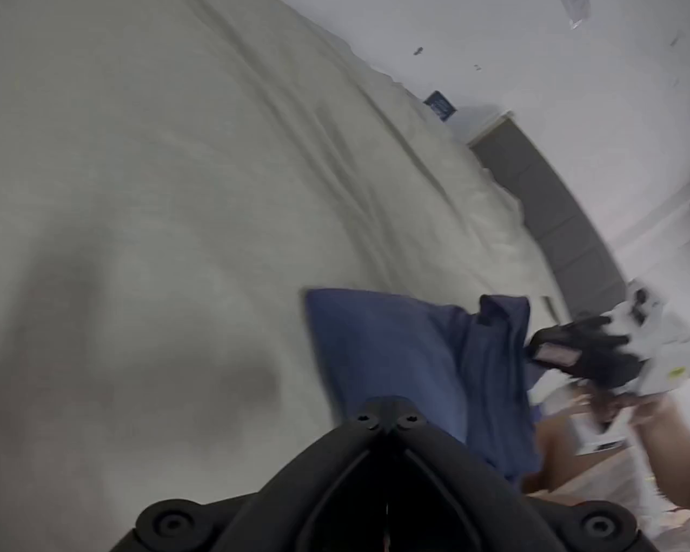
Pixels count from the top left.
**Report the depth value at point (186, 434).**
About 11 cm from the camera.

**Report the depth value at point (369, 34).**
About 91 cm from the camera.

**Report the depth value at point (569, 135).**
About 152 cm from the camera.

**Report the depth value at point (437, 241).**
About 43 cm from the camera.

